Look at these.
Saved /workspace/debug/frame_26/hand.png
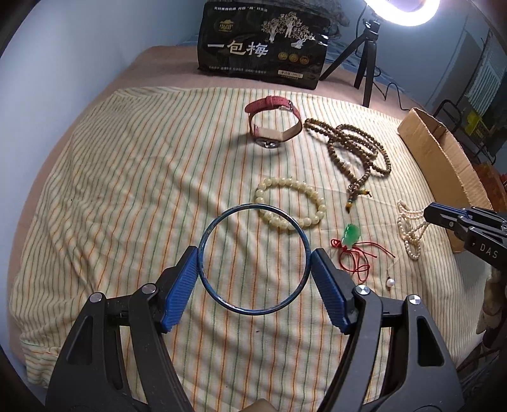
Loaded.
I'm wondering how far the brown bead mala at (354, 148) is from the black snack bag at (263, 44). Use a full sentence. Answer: The actual distance between the black snack bag at (263, 44) and the brown bead mala at (354, 148) is close to 249 millimetres.
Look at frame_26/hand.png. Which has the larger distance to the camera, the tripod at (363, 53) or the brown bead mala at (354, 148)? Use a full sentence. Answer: Out of the tripod at (363, 53) and the brown bead mala at (354, 148), the one further from the camera is the tripod.
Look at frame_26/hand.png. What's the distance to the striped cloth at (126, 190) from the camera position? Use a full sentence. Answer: The striped cloth at (126, 190) sits 161 millimetres from the camera.
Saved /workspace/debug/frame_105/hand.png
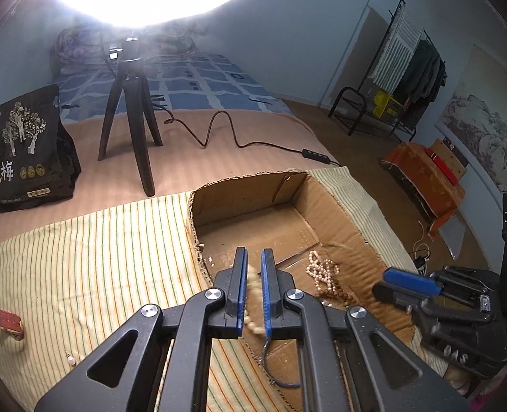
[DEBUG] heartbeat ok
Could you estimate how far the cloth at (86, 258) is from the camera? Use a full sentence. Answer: The cloth at (86, 258) sits 162 millimetres from the camera.
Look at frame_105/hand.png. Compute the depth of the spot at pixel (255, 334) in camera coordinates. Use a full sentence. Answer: The spot at pixel (255, 334) appears at a camera distance of 171 millimetres.
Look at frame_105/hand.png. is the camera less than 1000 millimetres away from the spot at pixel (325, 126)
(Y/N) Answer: N
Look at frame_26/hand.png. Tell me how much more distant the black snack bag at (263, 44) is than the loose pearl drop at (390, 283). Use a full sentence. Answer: Relative to the camera, the black snack bag at (263, 44) is deeper than the loose pearl drop at (390, 283) by 132 millimetres.
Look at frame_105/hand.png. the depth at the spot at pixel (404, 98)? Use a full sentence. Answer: The photo places the spot at pixel (404, 98) at a depth of 1584 millimetres.
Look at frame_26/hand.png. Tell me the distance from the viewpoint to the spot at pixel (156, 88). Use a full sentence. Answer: Seen from the camera, the spot at pixel (156, 88) lies at a depth of 254 millimetres.
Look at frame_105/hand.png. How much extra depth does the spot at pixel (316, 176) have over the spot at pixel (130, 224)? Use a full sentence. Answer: The depth of the spot at pixel (316, 176) exceeds that of the spot at pixel (130, 224) by 168 millimetres.
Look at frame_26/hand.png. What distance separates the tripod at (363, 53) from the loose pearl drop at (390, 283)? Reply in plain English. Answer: Straight-line distance, the tripod at (363, 53) to the loose pearl drop at (390, 283): 445 millimetres.
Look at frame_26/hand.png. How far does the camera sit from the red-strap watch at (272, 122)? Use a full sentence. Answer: The distance from the camera to the red-strap watch at (272, 122) is 237 millimetres.
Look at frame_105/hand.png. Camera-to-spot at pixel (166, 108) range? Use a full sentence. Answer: In camera coordinates, the spot at pixel (166, 108) has a depth of 426 millimetres.
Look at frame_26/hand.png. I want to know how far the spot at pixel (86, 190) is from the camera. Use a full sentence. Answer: The range from the camera to the spot at pixel (86, 190) is 154 millimetres.
